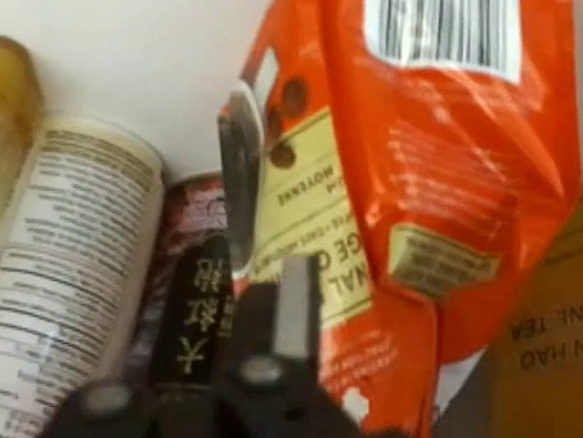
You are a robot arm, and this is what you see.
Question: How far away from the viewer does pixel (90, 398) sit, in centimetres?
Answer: 11.4cm

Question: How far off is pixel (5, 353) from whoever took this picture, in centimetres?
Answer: 29.1cm

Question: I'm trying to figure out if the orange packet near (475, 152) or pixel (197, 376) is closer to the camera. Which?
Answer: The orange packet near (475, 152)

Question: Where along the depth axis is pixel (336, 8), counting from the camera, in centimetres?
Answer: 21.4cm

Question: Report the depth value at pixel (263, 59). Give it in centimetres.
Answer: 24.2cm

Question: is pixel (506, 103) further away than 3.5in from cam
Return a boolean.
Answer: True

